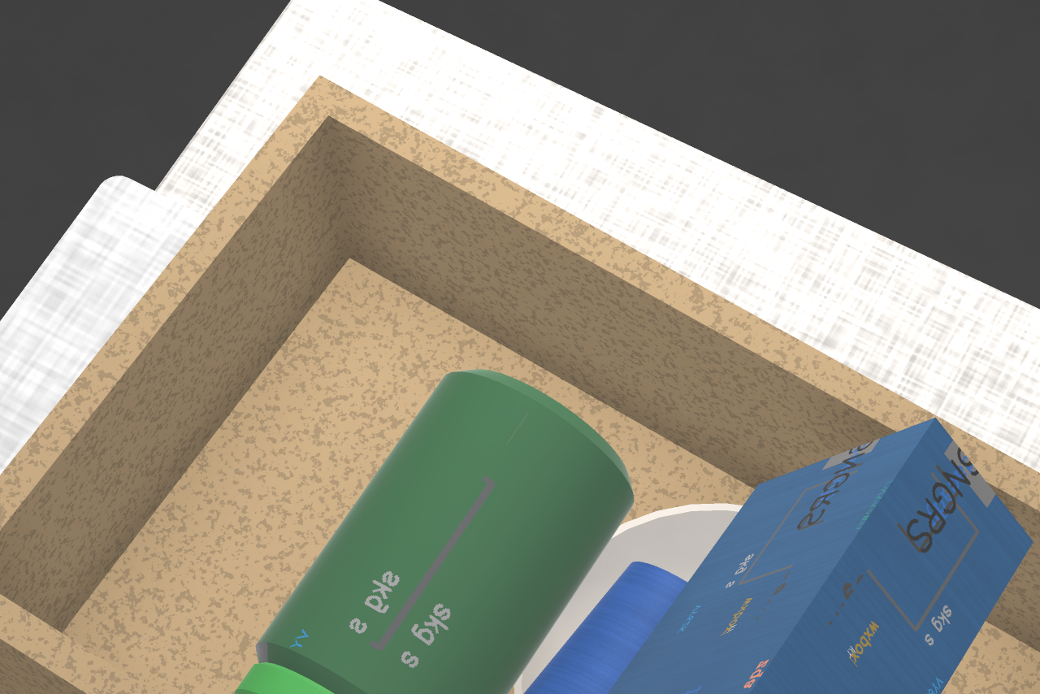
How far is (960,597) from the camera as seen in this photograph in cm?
99.1

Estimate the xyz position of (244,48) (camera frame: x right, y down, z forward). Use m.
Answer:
(-0.231, -0.250, 2.378)

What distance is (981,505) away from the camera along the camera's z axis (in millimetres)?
1011

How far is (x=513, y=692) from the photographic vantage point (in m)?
1.14

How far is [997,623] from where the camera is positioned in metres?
1.14

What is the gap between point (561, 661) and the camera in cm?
104.9

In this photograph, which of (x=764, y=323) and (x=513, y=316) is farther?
(x=513, y=316)

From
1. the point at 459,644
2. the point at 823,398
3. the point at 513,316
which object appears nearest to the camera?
the point at 459,644

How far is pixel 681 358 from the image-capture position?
1.12 metres

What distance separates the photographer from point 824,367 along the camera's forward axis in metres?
1.07

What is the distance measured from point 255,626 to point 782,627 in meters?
0.29

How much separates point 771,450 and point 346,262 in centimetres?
21.4

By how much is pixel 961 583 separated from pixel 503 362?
279mm

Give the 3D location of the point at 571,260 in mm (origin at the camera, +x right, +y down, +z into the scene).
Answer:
(20, -34, 1104)

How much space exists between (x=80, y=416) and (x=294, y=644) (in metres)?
0.14

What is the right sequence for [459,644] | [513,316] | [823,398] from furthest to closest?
[513,316] > [823,398] > [459,644]

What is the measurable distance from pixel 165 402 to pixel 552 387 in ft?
0.56

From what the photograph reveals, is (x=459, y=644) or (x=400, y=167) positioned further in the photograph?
(x=400, y=167)

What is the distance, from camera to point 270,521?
1.18 metres

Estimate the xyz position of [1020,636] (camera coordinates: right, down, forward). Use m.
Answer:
(0.201, 0.116, 1.141)

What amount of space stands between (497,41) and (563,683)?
4.565 feet

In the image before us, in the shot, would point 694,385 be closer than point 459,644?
No

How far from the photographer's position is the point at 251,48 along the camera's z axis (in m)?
2.38
